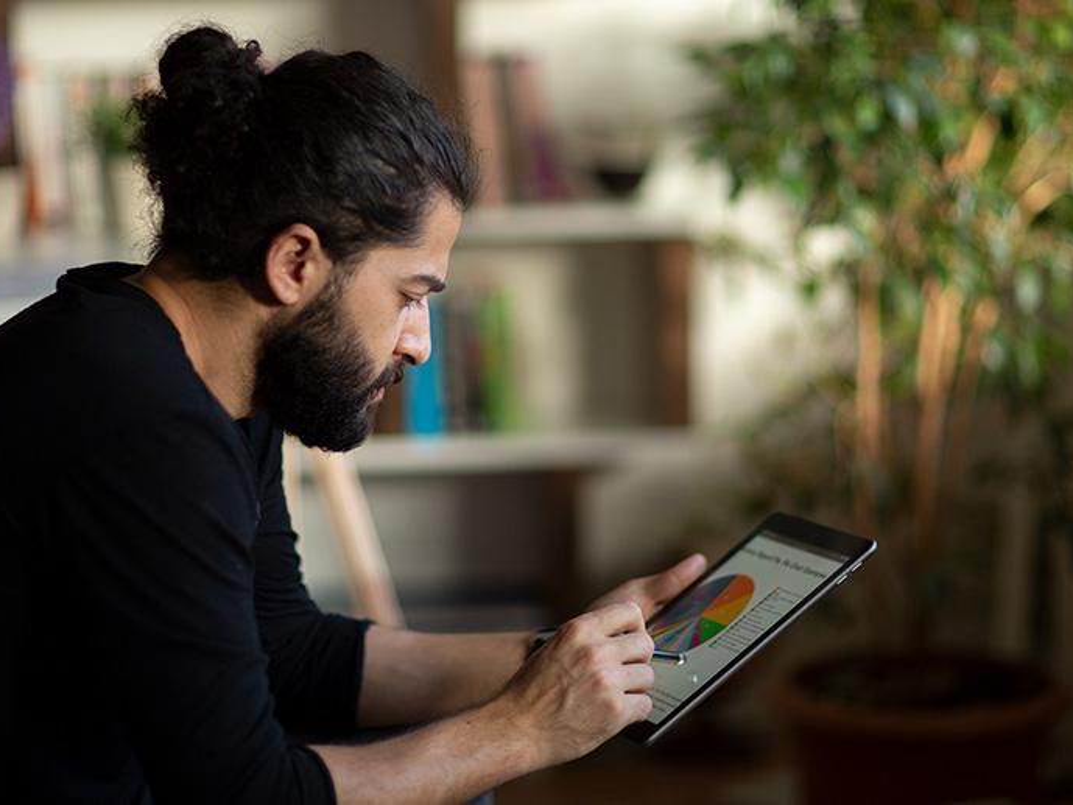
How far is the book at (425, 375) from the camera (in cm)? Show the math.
Edge pixels: (432, 299), (432, 435)
Actual size: about 21.2 cm
Size in pixels = 435 - 299 = 136 px
Focal length: about 1880 px
Depth = focal length * actual size / size in pixels = 1880 * 21.2 / 136 = 293.1 cm
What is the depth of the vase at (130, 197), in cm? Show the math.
Edge pixels: (127, 157), (135, 247)
Actual size: about 13.7 cm
Size in pixels = sqrt((135 - 127)^2 + (247 - 157)^2) = 90 px
Depth = focal length * actual size / size in pixels = 1880 * 13.7 / 90 = 286.2 cm
